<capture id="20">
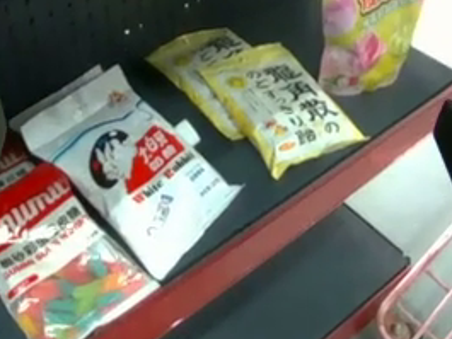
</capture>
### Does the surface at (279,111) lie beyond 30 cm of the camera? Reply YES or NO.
YES

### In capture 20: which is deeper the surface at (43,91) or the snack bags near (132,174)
surface at (43,91)

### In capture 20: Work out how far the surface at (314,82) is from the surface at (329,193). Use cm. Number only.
14.5

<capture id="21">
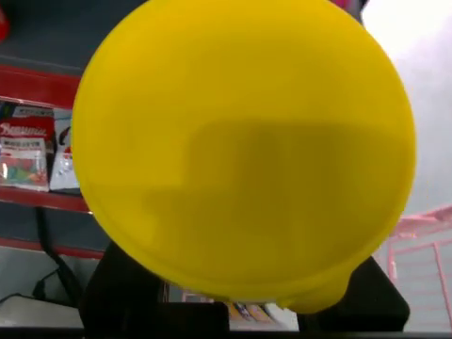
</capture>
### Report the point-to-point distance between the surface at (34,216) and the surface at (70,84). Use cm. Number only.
88.8

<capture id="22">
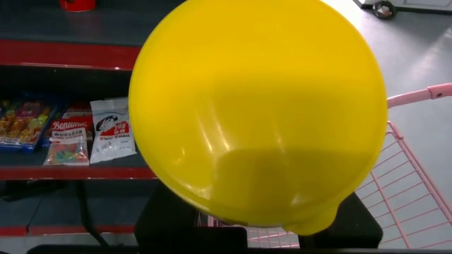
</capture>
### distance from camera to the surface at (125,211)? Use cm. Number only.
102.0

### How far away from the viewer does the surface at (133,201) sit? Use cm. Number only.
104.6

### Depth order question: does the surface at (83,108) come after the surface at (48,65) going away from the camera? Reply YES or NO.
YES

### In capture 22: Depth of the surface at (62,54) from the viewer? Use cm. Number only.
39.5

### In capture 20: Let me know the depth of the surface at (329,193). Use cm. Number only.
64.4

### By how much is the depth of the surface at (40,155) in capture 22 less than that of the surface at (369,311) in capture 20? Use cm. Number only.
26.2

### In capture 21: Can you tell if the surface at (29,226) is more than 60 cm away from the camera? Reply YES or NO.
YES

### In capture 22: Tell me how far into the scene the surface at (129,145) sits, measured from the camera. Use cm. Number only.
73.3

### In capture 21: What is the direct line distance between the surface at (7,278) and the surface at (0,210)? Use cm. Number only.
23.2

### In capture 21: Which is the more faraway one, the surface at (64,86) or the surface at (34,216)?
surface at (34,216)

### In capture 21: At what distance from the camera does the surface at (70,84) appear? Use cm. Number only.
31.1

